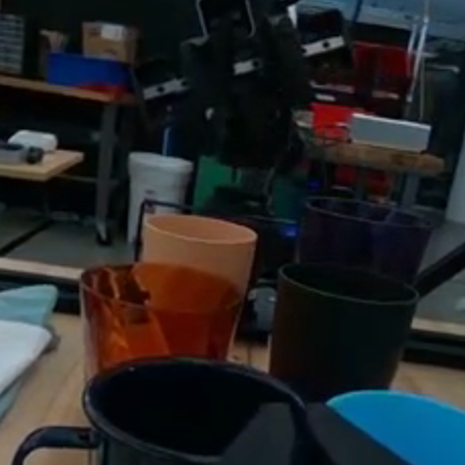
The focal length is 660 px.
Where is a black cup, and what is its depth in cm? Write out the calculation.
Position in the image: (344, 313)
Edge pixels: (272, 326), (405, 343)
Size in the image = √((405 − 272)² + (343 − 326)²) = 134 px
True size ≈ 7.1 cm
Depth = focal length × true size / size in the image = 660 × 7.1 / 134 = 35.0 cm
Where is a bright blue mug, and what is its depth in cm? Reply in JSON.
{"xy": [437, 435], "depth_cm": 29.7}
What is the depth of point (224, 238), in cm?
47.2
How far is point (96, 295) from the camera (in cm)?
33.8
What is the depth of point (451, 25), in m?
5.227
